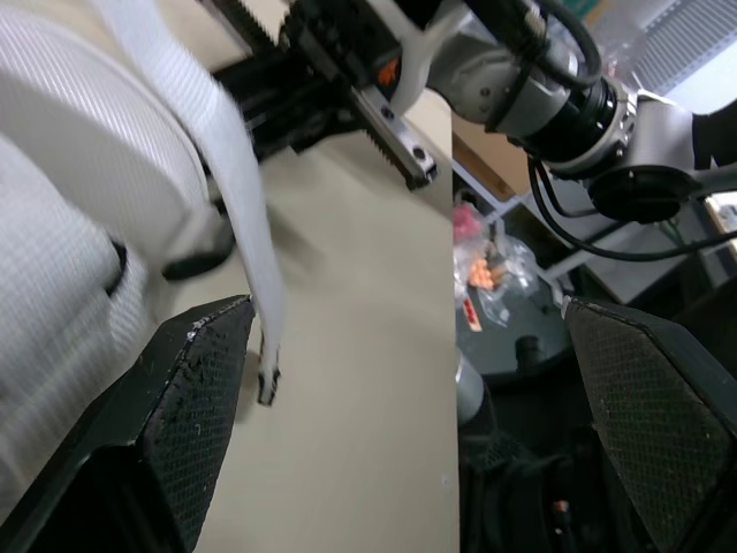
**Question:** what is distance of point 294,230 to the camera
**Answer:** 20.7 centimetres.

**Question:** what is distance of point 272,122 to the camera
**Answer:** 16.9 centimetres.

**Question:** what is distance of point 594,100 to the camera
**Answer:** 25.8 centimetres.

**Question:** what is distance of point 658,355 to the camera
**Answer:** 7.0 centimetres.

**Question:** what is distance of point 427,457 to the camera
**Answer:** 19.0 centimetres.

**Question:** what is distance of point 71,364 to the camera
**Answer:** 8.1 centimetres.

